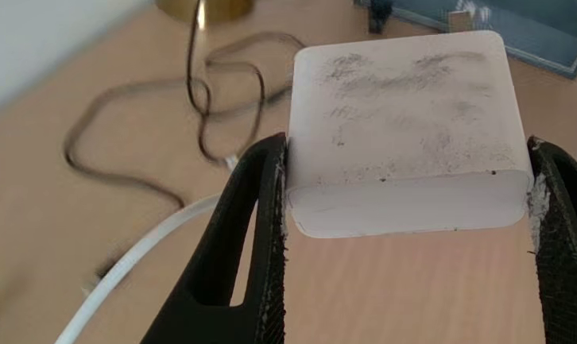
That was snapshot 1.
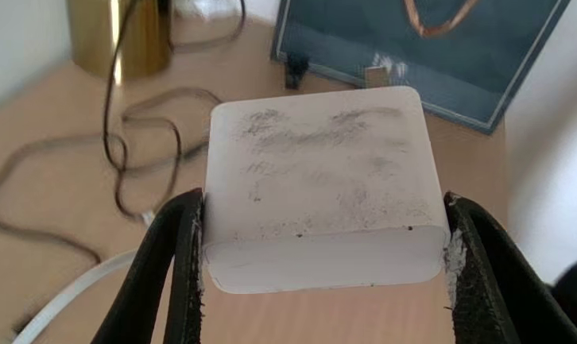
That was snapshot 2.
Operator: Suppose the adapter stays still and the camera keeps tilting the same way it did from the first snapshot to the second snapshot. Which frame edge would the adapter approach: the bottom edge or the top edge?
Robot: the bottom edge
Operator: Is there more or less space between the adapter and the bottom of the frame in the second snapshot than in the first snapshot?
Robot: less
